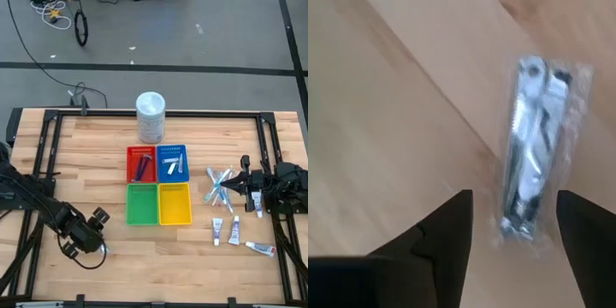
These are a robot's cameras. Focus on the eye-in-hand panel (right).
How far forward, along the gripper's axis, is the silvery sachet near [536, 136] from the tips of the jaws? Reply in plain English. -> 2.0cm forward.
Aligning with the silvery sachet near [536, 136]. Lateral correction? Vertical correction? Reply in plain English. -> Adjust 0.9cm to the right and 2.3cm up.
